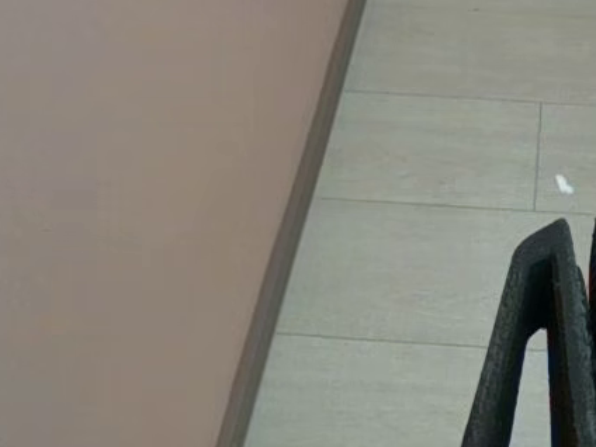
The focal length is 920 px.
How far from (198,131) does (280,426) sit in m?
0.298

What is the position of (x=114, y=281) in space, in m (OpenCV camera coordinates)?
(-0.116, 0.040, 0.644)

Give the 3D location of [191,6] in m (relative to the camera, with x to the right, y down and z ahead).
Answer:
(-0.076, -0.166, 0.754)

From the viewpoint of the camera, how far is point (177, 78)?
2.392 ft

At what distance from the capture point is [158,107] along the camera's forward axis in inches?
27.47

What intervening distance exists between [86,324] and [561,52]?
0.833 meters

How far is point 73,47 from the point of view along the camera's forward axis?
58.2 cm

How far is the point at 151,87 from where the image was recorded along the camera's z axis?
27.02 inches

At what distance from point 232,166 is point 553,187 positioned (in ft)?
1.325

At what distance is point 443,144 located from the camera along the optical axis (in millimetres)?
1126

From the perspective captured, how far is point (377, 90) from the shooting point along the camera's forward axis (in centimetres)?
120.8

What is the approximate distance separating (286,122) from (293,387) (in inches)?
11.11

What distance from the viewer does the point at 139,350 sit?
68.6cm

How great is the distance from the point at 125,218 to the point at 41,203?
10.5 cm

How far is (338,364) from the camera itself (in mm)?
931

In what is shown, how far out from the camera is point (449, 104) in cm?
117.4

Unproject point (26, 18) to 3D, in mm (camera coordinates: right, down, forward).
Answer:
(-137, -106, 533)

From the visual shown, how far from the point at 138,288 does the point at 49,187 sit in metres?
0.138
